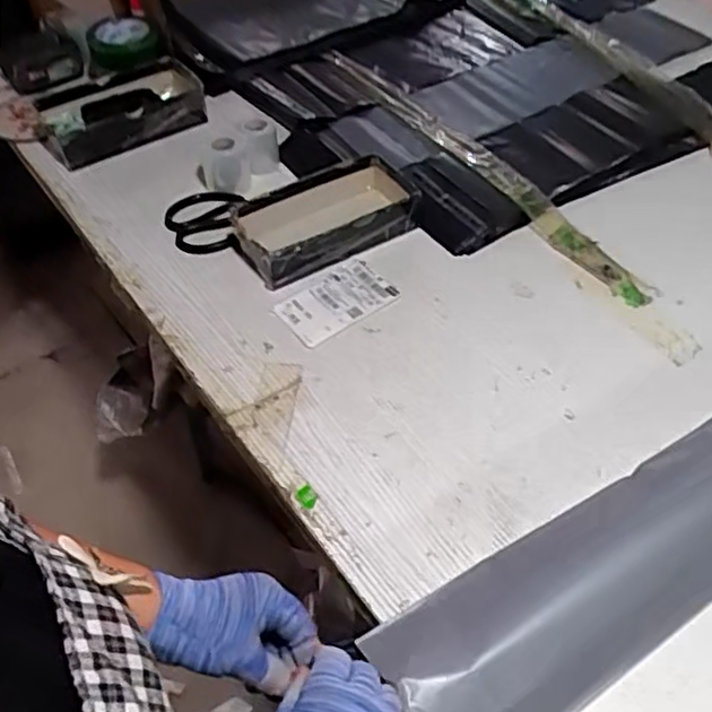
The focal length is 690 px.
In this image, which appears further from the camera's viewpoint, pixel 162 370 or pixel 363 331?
pixel 162 370

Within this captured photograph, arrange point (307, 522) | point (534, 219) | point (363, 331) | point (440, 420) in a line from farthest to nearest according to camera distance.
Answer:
point (534, 219) → point (363, 331) → point (440, 420) → point (307, 522)

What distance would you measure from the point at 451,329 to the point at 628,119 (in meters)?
0.440

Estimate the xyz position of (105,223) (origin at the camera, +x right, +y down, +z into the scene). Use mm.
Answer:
(-315, -167, 869)

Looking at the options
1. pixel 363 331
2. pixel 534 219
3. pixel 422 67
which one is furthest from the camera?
pixel 422 67

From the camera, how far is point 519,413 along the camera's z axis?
27.23 inches

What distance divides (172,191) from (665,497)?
2.219 feet

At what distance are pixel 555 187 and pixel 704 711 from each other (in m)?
0.639

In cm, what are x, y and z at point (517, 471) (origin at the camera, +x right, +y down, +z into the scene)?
(15.2, 10.9, 65.0)

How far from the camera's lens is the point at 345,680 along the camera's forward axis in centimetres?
43.0

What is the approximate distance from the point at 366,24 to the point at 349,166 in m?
0.404

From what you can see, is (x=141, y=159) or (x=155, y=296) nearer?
(x=155, y=296)

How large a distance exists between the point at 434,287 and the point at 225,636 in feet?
1.506

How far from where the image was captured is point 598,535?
1.764ft

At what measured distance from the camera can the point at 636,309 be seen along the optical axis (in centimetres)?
79.0

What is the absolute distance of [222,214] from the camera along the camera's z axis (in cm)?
85.1

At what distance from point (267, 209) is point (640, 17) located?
70.2 centimetres

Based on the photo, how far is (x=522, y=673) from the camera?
1.542 feet

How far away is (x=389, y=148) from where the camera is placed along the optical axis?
0.952 metres

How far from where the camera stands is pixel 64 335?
178.1cm

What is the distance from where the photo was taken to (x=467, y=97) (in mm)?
1051

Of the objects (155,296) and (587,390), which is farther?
(155,296)

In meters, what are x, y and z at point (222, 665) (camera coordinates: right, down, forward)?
(-0.091, 0.209, 0.467)
